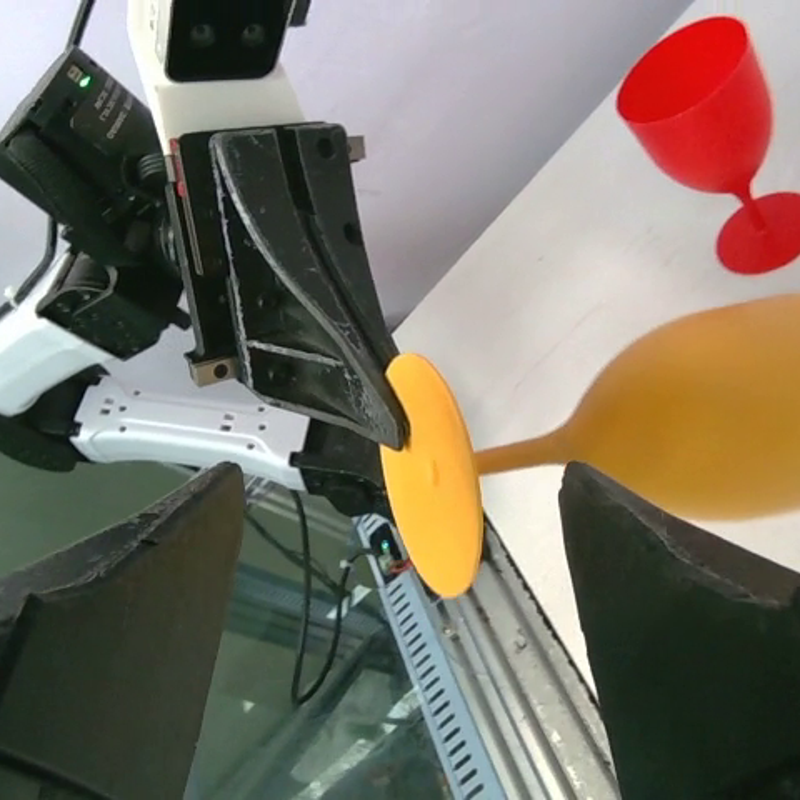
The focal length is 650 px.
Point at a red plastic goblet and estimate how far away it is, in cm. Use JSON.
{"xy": [682, 117], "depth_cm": 38.1}
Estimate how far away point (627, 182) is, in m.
0.633
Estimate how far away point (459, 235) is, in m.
0.829
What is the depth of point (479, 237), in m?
0.764
